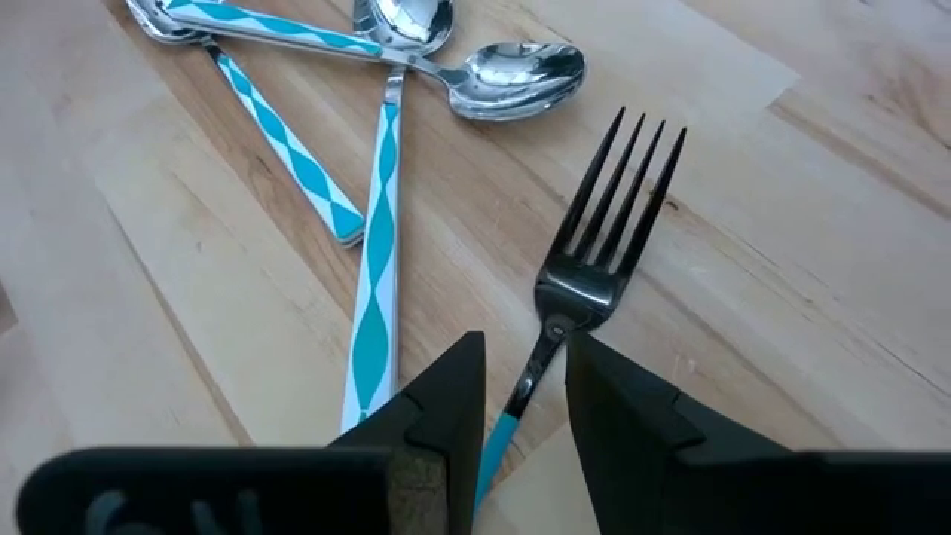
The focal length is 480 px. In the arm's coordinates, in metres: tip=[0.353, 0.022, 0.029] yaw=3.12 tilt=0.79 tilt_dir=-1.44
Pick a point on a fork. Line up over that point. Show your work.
Fork: at (575, 286)
Spot straight below the gripper: (537, 377)
Offset right in the picture: about 0.012 m
Offset up in the picture: about 0.026 m
Picture right, in the arm's axes = (cos(yaw), sin(yaw)) = (cos(3.12), sin(3.12)) = (-1.000, 0.022)
Picture up, in the arm's axes = (-sin(yaw), cos(yaw)) = (-0.022, -1.000)
Move = offset right * picture right + offset up * picture up = 0.012 * (-1.000, 0.022) + 0.026 * (-0.022, -1.000) = (-0.013, -0.026) m
New position = tip + move = (0.353, 0.022) + (-0.013, -0.026) = (0.340, -0.004) m
Distance to move = sqrt((-0.013)^2 + (-0.026)^2) = 0.029 m
Already lined up (within 0.02 m)? 0.029 >= 0.02, so no
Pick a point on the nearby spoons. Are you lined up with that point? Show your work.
Nearby spoons: at (514, 83)
Spot straight below the gripper: (537, 377)
Offset right in the picture: about -0.003 m
Offset up in the picture: about 0.092 m
Picture right, in the arm's axes = (cos(yaw), sin(yaw)) = (cos(3.12), sin(3.12)) = (-1.000, 0.022)
Picture up, in the arm's axes = (-sin(yaw), cos(yaw)) = (-0.022, -1.000)
Move = offset right * picture right + offset up * picture up = -0.003 * (-1.000, 0.022) + 0.092 * (-0.022, -1.000) = (0.001, -0.092) m
New position = tip + move = (0.353, 0.022) + (0.001, -0.092) = (0.354, -0.070) m
Distance to move = sqrt(0.001^2 + (-0.092)^2) = 0.092 m
Lined up (within 0.02 m)? 0.092 >= 0.02, so no
